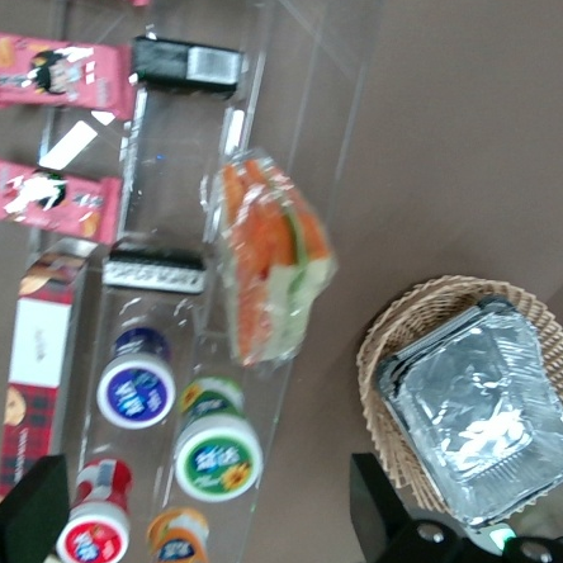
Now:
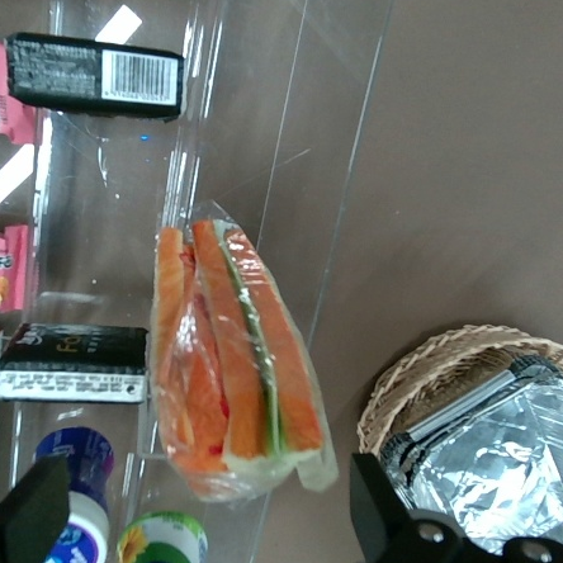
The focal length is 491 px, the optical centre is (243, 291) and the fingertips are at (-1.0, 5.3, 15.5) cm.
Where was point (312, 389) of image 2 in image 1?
[319, 233]
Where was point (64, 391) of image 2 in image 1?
[148, 280]
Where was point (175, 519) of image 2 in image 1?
[222, 379]
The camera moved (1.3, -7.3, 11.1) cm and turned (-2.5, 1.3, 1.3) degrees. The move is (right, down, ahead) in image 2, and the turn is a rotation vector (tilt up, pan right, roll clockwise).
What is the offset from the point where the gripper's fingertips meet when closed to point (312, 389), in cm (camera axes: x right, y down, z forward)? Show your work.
Match in image 1: (319, 233)
Lens distortion: small
Corrected for the turn = (319, 233) rotated by (2.5, -1.3, -1.3) degrees = (306, 210)
Parallax in y = 210 − 389 = -179 px
Pixels from centre = 210 − 291 = -81 px
Depth = (focal length × move down − pixels from centre × move ahead) / parallax = (491 × (-7.3) − (-81) × 11.1) / (-179) = (-3584.3 − (-899.1)) / (-179) = -2685.2 / (-179) = 15.0 cm
Right of the camera = (x − centre x) × depth / focal length = (312 − 243) × 15.0 / 491 = 2.1 cm
Down from the camera = (y − centre y) × depth / focal length = (389 − 291) × 15.0 / 491 = 3.0 cm
Offset = (right, down, depth) − fingertips = (2.1, 3.0, 15.0) − (-1.0, 5.3, 15.5) = (3.1, -2.3, -0.5) cm
Between the fingers? no
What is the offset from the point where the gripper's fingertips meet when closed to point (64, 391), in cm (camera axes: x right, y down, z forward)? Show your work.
Match in image 1: (148, 280)
Lens distortion: small
Corrected for the turn = (148, 280) rotated by (2.5, -1.3, -1.3) degrees = (136, 261)
Parallax in y = 261 − 391 = -130 px
Pixels from centre = 261 − 291 = -30 px
Depth = (focal length × move down − pixels from centre × move ahead) / parallax = (491 × (-7.3) − (-30) × 11.1) / (-130) = (-3584.3 − (-333)) / (-130) = -3251.3 / (-130) = 25.0 cm
Right of the camera = (x − centre x) × depth / focal length = (64 − 243) × 25.0 / 491 = -9.1 cm
Down from the camera = (y − centre y) × depth / focal length = (391 − 291) × 25.0 / 491 = 5.1 cm
Offset = (right, down, depth) − fingertips = (-9.1, 5.1, 25.0) − (-1.0, 5.3, 15.5) = (-8.1, -0.2, 9.5) cm
Between the fingers? no
